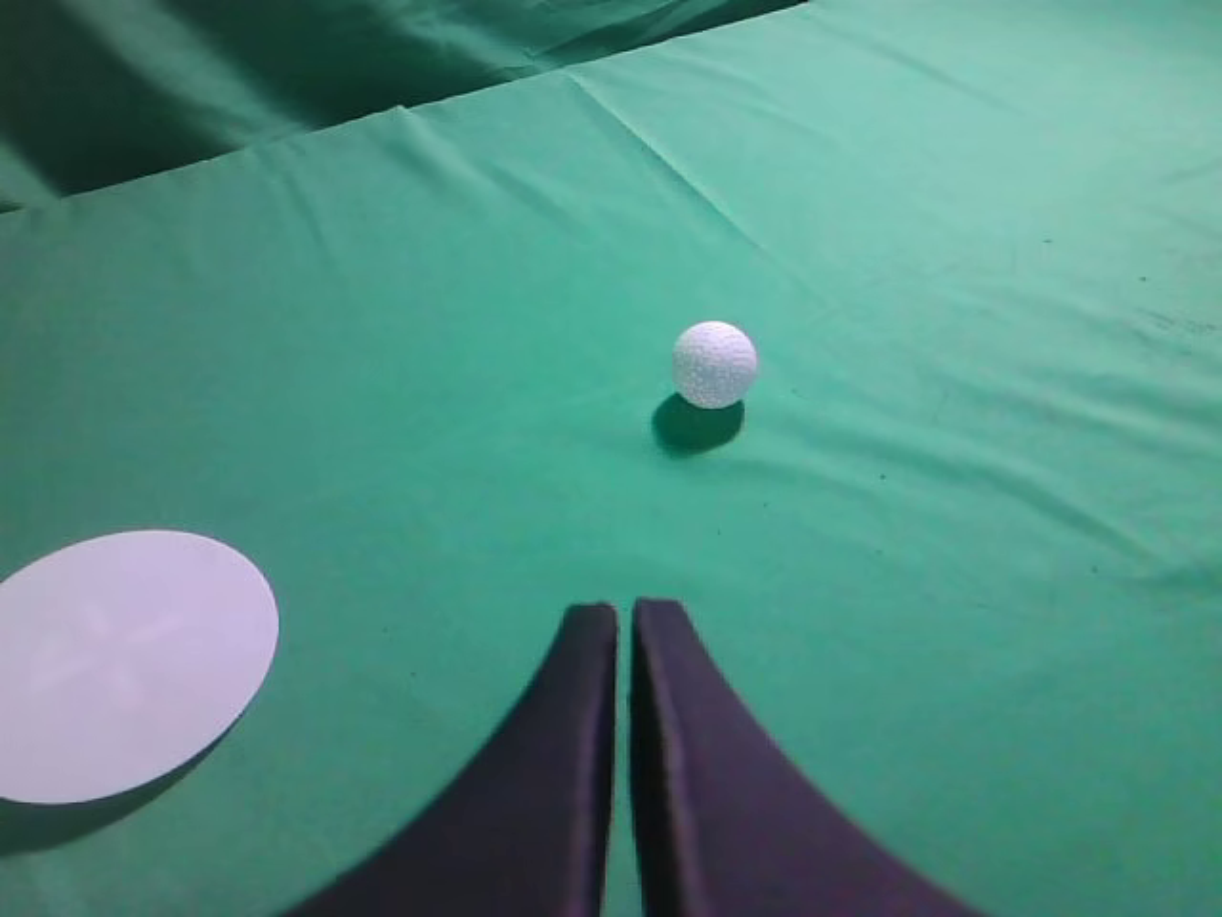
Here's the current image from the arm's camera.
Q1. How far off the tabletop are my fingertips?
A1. About 19.7 cm

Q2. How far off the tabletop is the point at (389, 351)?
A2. About 0.0 cm

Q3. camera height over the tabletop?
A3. About 30.2 cm

